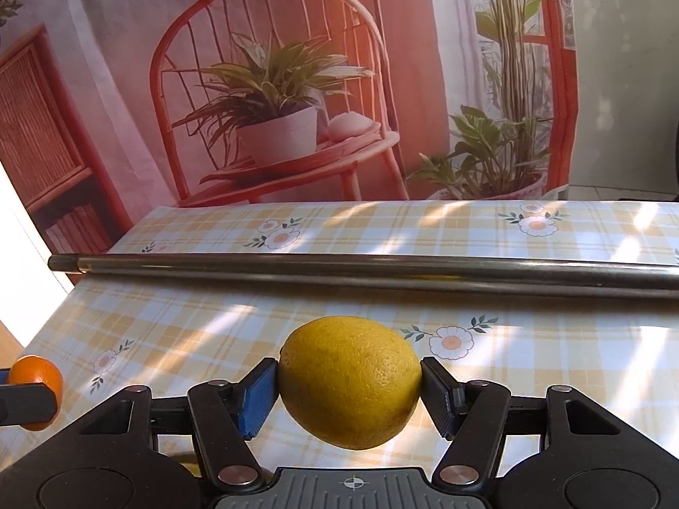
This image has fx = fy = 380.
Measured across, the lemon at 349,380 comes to 4.8 cm.
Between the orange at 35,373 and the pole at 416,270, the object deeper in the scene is the pole.
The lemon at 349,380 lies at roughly 11.5 cm from the camera.
